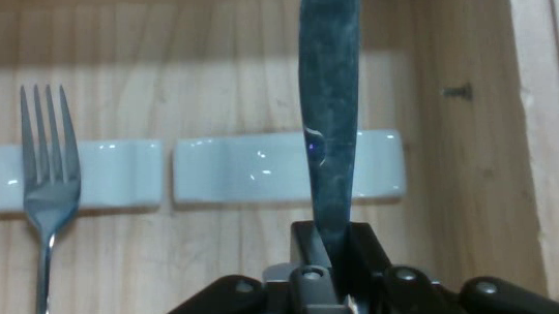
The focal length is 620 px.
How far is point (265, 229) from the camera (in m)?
0.310
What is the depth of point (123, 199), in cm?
30.8
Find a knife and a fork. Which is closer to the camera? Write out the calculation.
Knife: pixel (329, 38), depth: about 16.9 cm
Fork: pixel (52, 188), depth: about 30.7 cm
Depths: 16.9 < 30.7
Closer: knife
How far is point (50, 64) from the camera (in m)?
0.334
